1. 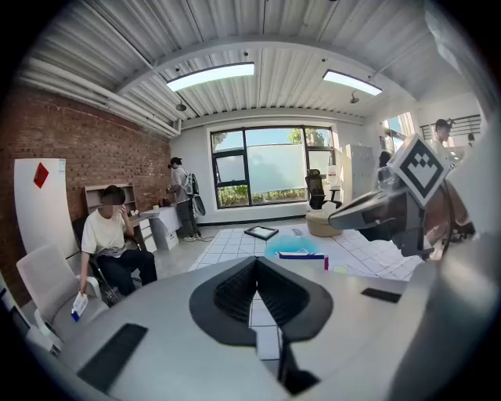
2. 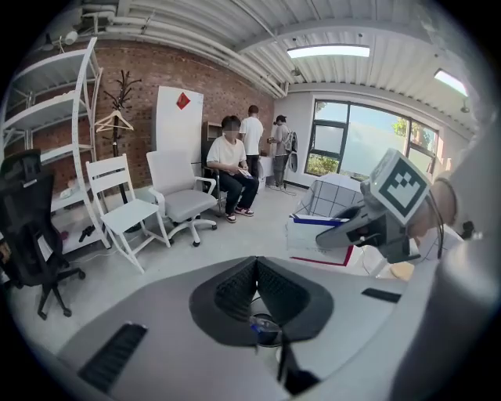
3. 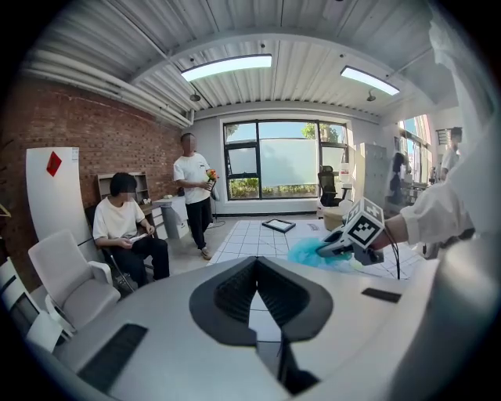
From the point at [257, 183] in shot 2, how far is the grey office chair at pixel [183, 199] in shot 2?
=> Around 2.9ft.
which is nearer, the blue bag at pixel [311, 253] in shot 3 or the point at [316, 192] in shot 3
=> The blue bag at pixel [311, 253] in shot 3.
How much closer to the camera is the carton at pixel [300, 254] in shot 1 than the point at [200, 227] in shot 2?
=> 3.4ft.
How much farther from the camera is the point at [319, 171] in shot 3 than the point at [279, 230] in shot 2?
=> 5.1ft.
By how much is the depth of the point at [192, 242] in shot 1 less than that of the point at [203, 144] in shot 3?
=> 2.1ft.
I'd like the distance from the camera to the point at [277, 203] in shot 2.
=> Around 6.9ft.
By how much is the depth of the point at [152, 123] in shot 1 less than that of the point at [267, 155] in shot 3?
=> 4.3ft.
